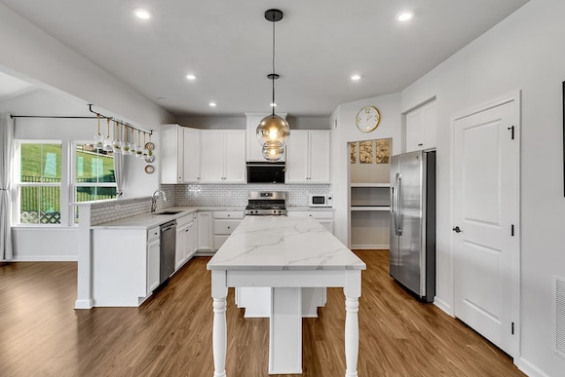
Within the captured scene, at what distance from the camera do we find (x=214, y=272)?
1759 mm

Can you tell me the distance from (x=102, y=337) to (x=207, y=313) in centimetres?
94

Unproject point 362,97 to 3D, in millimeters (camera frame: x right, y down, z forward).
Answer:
(1280, -1448, 4649)

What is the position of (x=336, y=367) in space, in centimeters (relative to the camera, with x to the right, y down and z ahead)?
(40, 133, 220)

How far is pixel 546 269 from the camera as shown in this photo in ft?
6.69

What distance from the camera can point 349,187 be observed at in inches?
204

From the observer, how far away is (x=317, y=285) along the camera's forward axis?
1.77m

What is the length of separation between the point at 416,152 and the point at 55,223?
234 inches

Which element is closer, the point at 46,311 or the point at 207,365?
the point at 207,365

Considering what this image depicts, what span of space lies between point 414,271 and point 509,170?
1.70 meters

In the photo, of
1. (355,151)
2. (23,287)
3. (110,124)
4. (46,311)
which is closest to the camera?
(46,311)

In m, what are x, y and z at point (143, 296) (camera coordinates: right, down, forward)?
(-1.58, 1.23, 3.33)

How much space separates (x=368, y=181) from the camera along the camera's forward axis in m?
6.13

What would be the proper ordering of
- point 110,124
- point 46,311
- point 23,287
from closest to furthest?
point 46,311, point 23,287, point 110,124

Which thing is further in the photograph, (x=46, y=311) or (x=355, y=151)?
(x=355, y=151)

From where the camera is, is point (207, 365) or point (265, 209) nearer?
point (207, 365)

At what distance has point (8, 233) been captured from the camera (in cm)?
491

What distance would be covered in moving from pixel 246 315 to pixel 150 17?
2838 mm

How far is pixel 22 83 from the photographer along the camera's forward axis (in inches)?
175

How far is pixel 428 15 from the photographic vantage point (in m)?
2.28

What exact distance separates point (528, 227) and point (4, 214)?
23.1 feet

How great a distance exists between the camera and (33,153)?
5128 mm

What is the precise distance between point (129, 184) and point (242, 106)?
94.3 inches
